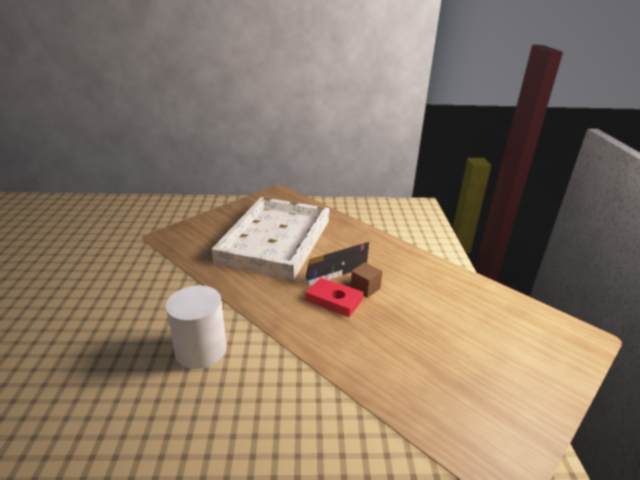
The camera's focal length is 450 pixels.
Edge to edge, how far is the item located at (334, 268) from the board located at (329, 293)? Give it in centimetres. 0.7 cm
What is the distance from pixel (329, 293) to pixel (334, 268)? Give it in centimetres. 6.0 cm
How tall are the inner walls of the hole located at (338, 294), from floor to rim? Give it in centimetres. 1.4 cm
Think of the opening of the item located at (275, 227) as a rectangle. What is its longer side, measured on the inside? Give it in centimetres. 17.9 cm
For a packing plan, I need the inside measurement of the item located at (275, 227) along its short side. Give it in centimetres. 11.9 cm
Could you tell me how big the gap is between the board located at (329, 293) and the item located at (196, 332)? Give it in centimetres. 13.0 cm
